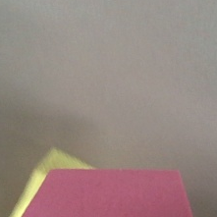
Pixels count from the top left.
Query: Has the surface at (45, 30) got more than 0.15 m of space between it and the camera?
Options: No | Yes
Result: Yes
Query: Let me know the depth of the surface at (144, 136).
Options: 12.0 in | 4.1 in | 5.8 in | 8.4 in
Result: 12.0 in
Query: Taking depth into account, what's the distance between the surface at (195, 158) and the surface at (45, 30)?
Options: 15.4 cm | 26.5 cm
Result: 15.4 cm
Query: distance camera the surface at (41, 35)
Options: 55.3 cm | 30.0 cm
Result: 30.0 cm
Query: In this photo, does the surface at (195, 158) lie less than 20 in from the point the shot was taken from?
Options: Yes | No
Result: Yes
